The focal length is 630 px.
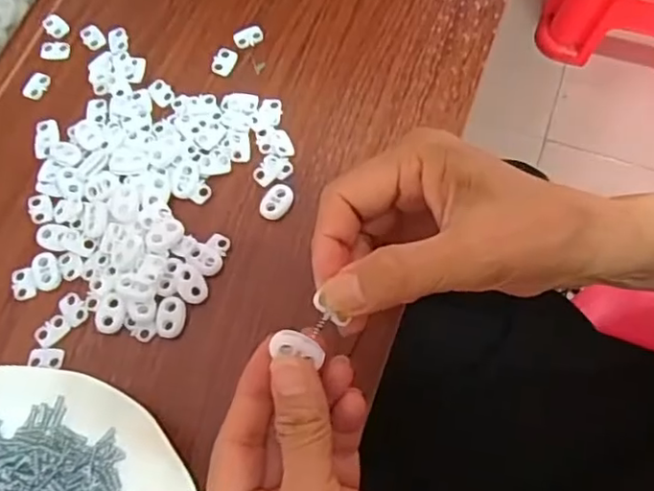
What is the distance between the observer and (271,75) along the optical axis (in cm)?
40.1

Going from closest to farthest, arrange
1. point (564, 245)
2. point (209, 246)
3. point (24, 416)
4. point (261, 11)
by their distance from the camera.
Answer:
point (564, 245) → point (24, 416) → point (209, 246) → point (261, 11)

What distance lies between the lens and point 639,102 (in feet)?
3.337

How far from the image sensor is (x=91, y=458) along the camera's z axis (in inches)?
12.15

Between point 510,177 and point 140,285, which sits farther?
point 140,285

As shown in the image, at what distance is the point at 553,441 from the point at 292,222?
0.722 ft

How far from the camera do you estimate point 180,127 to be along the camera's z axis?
386mm

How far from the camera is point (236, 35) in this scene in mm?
410

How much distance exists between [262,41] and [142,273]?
0.566ft

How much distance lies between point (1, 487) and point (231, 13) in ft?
1.014

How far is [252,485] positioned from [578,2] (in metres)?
0.927

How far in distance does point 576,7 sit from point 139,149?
809mm

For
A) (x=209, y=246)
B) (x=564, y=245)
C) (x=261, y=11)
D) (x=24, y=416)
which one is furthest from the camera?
(x=261, y=11)

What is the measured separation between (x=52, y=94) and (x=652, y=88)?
3.075ft

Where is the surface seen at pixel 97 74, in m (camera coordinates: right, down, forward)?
(-0.147, -0.109, 0.401)

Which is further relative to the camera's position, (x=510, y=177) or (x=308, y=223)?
(x=308, y=223)

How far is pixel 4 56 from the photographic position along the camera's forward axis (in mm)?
414

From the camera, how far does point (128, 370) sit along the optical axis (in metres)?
0.336

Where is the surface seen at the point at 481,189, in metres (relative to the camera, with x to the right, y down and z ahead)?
(0.061, -0.022, 0.247)

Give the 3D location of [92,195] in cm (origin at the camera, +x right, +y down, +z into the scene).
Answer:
(-13.7, -2.9, 36.8)

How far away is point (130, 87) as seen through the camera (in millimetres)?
399

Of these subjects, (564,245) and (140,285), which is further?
(140,285)

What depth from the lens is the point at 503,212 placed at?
242mm
